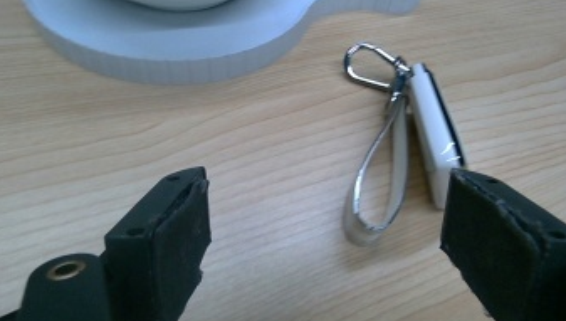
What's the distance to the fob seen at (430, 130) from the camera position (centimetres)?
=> 14.1 centimetres
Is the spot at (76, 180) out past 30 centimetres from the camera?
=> no
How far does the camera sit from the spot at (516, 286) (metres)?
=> 0.070 metres
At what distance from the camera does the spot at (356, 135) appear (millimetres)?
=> 185 millimetres
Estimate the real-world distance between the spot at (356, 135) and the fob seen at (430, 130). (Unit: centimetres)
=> 4.8 centimetres
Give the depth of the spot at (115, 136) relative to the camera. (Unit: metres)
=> 0.169 metres
